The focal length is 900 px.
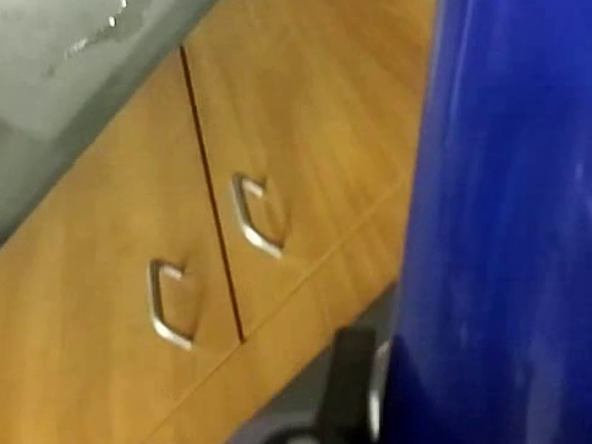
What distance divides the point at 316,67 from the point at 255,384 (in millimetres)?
311

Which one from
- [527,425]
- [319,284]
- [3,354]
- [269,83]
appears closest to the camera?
[527,425]

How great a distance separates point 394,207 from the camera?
1.926ft

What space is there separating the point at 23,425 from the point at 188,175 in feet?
0.949

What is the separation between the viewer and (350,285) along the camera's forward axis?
578 millimetres

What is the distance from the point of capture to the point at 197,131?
0.939 meters

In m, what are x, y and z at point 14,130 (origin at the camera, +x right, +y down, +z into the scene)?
(-0.373, -0.122, 1.289)

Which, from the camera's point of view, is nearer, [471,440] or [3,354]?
[471,440]

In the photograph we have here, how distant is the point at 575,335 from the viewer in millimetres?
118

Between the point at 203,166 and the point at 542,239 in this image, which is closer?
the point at 542,239

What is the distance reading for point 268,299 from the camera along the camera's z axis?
65.6cm

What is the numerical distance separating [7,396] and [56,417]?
0.487 ft

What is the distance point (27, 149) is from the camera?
1.308m

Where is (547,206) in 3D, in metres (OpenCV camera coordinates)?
(0.036, -0.002, 0.127)

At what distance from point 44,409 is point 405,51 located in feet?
1.583

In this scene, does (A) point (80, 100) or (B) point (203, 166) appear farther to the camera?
(A) point (80, 100)

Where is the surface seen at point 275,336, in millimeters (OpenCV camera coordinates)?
(-13, 79, 619)

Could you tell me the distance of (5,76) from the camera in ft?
4.087

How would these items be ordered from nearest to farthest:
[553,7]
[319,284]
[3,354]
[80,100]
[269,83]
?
1. [553,7]
2. [319,284]
3. [269,83]
4. [3,354]
5. [80,100]

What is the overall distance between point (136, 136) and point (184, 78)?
0.091m

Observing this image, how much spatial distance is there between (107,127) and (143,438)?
57.9 centimetres

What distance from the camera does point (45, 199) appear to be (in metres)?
1.241

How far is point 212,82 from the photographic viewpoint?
980 millimetres
